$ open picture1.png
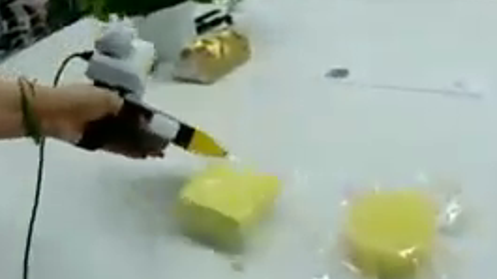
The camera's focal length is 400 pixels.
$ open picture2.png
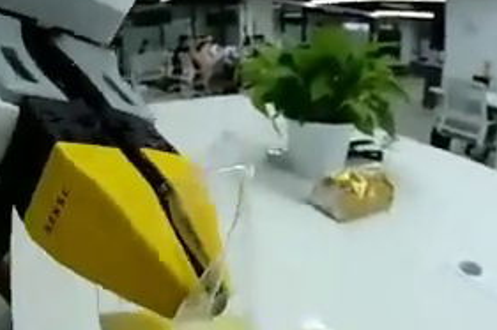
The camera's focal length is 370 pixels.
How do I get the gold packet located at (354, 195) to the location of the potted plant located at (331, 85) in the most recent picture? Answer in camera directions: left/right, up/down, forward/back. Left 1 centimeter, up 22 centimeters and forward 9 centimeters.
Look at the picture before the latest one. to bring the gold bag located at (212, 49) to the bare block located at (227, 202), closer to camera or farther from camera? Closer.
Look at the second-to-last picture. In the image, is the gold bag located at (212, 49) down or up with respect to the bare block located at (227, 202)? Up.
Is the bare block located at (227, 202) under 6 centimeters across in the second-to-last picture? No.
